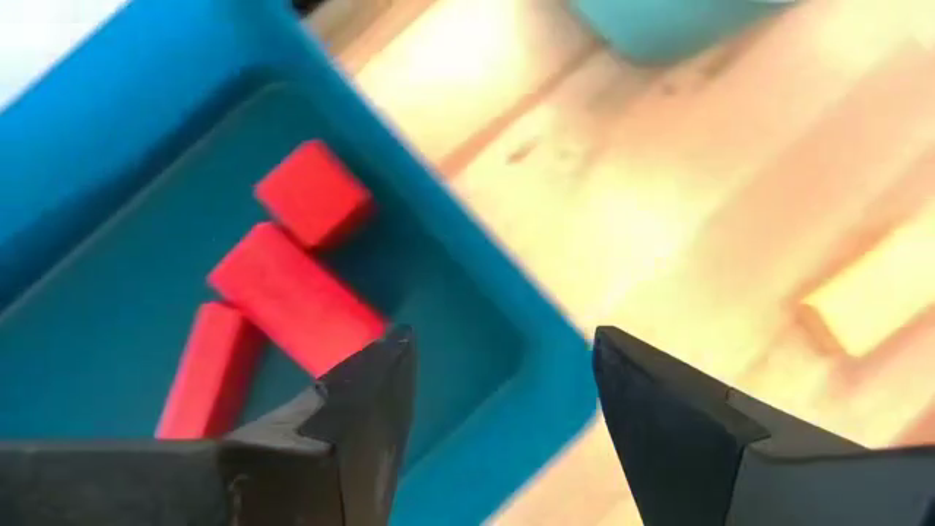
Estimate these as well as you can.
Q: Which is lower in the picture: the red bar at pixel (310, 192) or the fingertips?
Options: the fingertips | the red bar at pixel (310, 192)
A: the fingertips
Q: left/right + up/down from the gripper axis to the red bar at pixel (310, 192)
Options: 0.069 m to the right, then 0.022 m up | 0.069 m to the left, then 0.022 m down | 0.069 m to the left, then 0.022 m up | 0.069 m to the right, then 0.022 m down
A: 0.069 m to the left, then 0.022 m up
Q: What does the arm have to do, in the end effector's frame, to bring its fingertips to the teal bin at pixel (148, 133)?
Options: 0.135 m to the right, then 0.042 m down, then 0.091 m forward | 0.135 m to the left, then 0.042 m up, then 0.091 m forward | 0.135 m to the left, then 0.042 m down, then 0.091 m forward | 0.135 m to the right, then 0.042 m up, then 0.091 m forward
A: 0.135 m to the left, then 0.042 m up, then 0.091 m forward
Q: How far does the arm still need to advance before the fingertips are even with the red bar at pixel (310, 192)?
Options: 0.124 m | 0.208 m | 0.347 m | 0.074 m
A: 0.074 m
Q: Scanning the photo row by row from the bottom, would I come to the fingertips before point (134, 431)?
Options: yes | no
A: no
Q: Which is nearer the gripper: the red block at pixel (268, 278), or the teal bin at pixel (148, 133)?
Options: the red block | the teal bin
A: the red block
